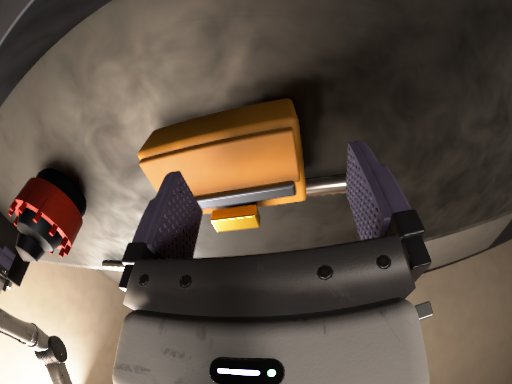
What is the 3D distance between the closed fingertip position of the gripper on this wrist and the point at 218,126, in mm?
69

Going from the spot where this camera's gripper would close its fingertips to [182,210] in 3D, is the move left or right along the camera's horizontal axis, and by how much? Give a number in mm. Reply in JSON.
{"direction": "left", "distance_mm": 47}

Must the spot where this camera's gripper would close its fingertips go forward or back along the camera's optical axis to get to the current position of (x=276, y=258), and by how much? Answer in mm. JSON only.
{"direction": "back", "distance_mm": 65}

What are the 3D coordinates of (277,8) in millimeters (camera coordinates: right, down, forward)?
(16, -138, 130)

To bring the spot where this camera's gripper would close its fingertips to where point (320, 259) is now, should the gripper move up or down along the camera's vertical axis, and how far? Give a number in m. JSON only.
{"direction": "down", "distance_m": 0.026}

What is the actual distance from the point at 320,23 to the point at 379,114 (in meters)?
0.104

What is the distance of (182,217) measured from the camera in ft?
0.396

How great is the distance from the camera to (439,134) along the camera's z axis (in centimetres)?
19.6

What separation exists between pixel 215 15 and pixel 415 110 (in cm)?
20.7

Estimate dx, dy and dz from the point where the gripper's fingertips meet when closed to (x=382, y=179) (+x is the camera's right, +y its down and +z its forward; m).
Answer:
(0.047, 0.001, -0.046)

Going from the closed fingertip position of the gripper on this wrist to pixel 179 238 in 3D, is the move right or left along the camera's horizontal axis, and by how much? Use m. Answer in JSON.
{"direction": "left", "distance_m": 0.047}

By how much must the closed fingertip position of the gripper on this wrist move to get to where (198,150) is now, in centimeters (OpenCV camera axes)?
(-4.9, -2.5, 3.3)

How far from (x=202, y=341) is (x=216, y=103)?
0.608 ft

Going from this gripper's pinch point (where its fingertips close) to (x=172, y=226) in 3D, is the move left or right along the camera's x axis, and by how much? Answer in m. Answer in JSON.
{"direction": "left", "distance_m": 0.049}

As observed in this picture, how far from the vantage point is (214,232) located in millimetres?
331

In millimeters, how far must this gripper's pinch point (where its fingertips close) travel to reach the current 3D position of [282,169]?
48

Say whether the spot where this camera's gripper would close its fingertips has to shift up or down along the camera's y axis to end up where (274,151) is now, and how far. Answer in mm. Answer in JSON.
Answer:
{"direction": "up", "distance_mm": 23}

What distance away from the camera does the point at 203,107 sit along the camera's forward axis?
19.3cm

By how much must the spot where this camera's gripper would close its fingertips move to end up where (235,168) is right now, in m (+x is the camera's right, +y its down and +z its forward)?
(-0.022, -0.012, 0.045)

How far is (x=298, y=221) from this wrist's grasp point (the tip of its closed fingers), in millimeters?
191
